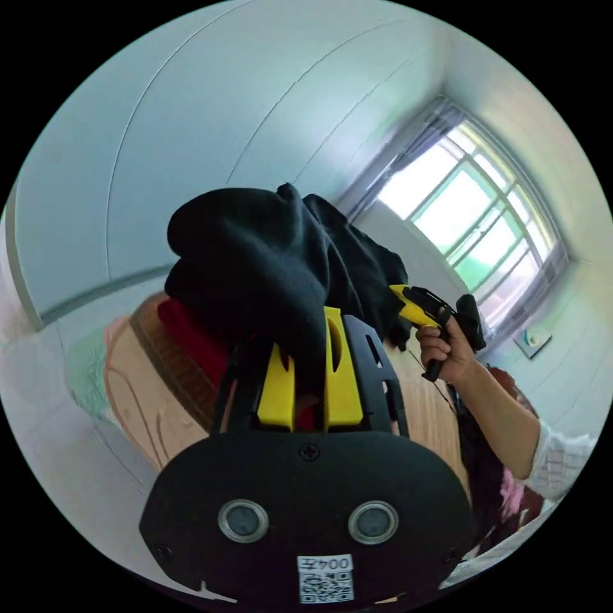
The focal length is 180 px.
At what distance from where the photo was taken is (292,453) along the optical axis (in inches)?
1.76

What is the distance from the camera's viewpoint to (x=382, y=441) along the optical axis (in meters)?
0.047

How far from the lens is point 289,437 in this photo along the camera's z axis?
0.050 meters

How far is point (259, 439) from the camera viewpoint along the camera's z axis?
0.048 m
